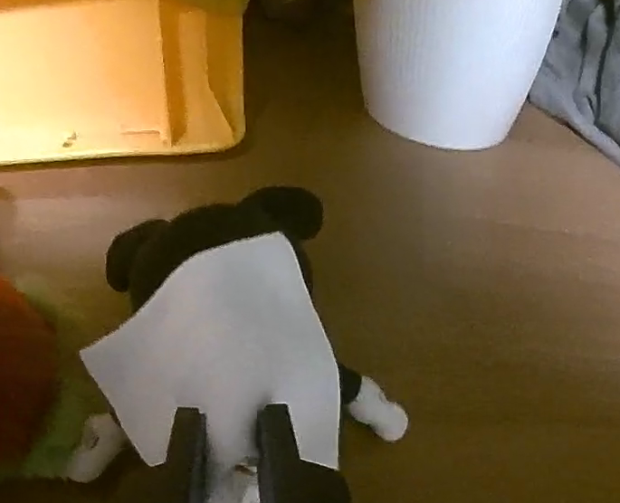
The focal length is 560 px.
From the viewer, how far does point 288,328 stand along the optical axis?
14.6cm

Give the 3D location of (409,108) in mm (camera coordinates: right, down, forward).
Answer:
(62, -87, 330)

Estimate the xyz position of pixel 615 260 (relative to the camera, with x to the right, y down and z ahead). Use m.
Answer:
(0.168, 0.003, 0.273)

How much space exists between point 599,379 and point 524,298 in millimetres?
52

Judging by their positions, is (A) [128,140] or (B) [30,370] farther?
(A) [128,140]

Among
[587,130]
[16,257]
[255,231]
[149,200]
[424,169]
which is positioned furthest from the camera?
[587,130]

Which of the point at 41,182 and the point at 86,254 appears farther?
the point at 41,182

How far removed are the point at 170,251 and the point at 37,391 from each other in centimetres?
6.4

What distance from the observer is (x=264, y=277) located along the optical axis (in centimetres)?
16.1

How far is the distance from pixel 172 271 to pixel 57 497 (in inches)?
3.29

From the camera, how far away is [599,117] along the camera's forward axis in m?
0.370

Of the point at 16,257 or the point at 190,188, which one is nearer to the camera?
the point at 16,257

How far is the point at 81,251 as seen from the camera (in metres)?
0.242

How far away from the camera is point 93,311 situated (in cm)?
21.5

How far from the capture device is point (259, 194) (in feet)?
0.745

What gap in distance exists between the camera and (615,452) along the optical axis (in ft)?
0.604

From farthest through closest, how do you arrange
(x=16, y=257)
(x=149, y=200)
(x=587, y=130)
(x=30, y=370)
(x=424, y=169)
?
(x=587, y=130) > (x=424, y=169) > (x=149, y=200) > (x=16, y=257) > (x=30, y=370)

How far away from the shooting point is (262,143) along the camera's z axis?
0.324 metres

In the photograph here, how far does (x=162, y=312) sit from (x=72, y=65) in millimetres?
176

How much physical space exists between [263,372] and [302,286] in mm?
40

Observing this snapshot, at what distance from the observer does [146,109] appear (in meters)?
0.285

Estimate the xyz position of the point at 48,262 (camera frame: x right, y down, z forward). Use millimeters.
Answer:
(-118, 5, 234)

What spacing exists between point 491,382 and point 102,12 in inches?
9.49
